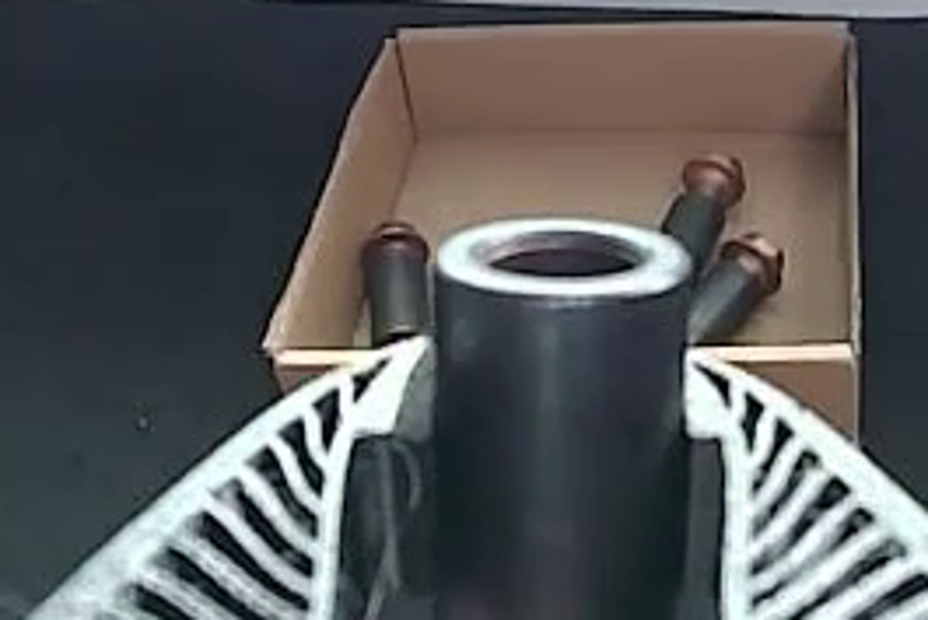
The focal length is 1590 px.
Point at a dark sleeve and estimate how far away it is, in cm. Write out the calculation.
Pixel: (562, 478)
Opposite edges: (425, 486), (687, 491)
Span in pixels = √((687 - 425)² + (491 - 486)²) = 262 px
True span ≈ 2.0 cm
Distance = focal length × true span / span in pixels = 1590 × 2.0 / 262 = 12.1 cm
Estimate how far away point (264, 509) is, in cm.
11.1
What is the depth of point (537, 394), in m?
0.11
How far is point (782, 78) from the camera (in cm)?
53.3
